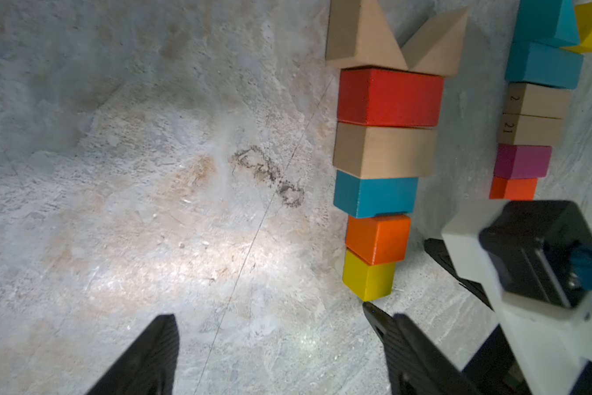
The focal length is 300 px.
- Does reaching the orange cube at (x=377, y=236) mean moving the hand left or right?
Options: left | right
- right
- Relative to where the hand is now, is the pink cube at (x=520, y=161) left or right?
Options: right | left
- right
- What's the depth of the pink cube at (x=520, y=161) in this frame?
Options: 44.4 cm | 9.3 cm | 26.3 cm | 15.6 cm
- 26.3 cm
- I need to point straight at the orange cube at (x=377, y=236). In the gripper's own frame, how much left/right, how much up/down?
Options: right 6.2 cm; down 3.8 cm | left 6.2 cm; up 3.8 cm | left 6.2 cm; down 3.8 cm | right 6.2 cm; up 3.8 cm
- right 6.2 cm; down 3.8 cm
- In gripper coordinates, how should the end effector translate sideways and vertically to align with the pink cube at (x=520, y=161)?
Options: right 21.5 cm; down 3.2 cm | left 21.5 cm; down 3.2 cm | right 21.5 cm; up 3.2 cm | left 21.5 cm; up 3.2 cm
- right 21.5 cm; down 3.2 cm
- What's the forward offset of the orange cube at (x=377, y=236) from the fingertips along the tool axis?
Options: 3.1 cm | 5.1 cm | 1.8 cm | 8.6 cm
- 8.6 cm
